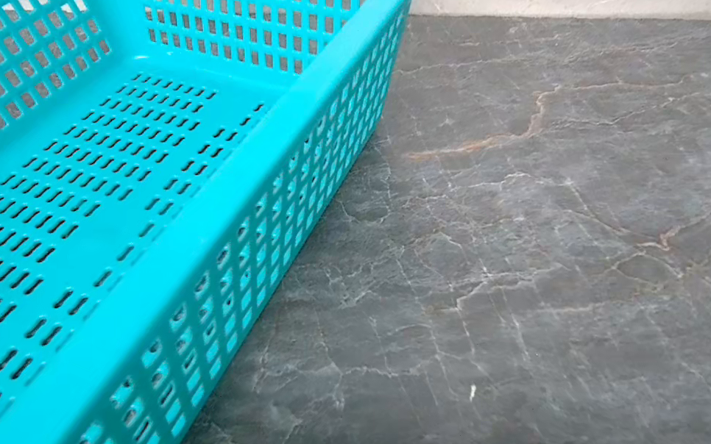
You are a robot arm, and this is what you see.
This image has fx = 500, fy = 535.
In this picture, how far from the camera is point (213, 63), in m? That's 0.333m.
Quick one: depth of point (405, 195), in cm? It's roughly 26.1cm from the lens.
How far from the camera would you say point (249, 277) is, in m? Looks like 0.178m.
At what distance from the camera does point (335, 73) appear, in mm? I'd estimate 151mm.
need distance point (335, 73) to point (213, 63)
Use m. 0.211m or so.
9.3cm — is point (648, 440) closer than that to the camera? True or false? False
